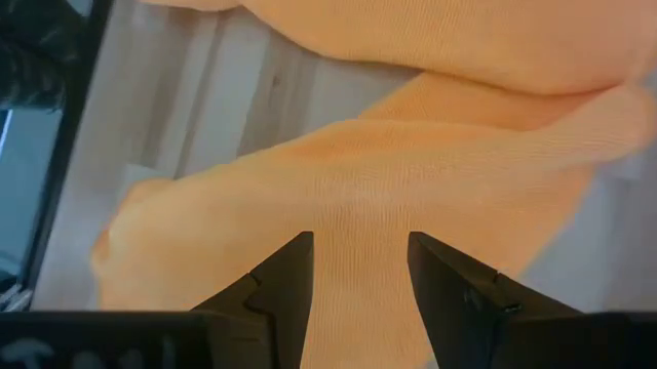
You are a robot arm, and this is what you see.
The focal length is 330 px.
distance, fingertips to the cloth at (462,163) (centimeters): 7.0
